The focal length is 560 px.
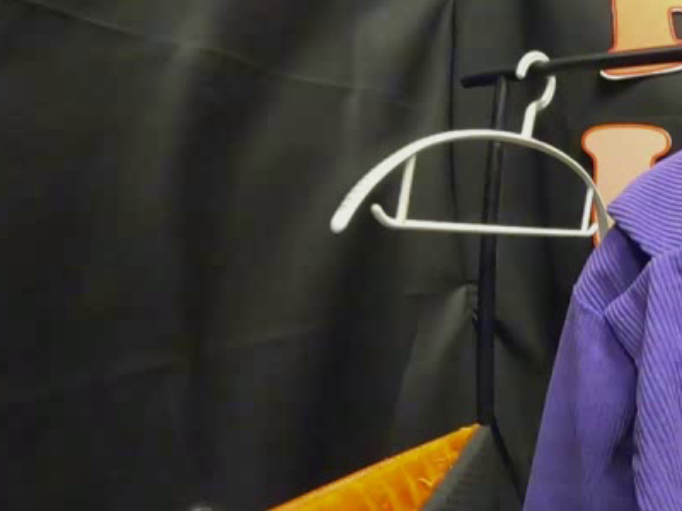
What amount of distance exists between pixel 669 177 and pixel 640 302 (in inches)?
3.09

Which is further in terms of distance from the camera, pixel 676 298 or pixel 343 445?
pixel 343 445

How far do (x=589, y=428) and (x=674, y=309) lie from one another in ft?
0.319

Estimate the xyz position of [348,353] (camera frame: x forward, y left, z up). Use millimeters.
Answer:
(832, -3, -165)

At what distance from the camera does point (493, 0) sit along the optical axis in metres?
1.015

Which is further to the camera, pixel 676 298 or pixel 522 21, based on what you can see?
pixel 522 21

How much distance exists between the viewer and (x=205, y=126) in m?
0.639

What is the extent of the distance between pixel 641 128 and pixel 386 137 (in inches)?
17.26

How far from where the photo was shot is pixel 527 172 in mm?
1012

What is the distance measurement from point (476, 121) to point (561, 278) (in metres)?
0.392

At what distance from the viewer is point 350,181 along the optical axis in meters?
0.849

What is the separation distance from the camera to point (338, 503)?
0.384 ft

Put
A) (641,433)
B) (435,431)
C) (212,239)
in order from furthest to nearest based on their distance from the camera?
(435,431), (212,239), (641,433)

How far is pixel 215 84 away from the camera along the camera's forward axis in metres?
0.643

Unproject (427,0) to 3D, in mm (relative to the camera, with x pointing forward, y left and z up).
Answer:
(994, -132, 574)

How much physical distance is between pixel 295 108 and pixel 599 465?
641 millimetres

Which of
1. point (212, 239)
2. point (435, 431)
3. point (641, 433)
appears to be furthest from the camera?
point (435, 431)

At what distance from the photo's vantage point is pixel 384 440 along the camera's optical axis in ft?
2.853

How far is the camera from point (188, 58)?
608mm

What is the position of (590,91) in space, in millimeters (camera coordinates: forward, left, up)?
(842, -426, 332)

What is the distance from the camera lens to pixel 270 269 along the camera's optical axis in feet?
2.388

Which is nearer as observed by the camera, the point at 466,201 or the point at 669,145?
the point at 669,145

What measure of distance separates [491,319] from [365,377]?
36.6 cm
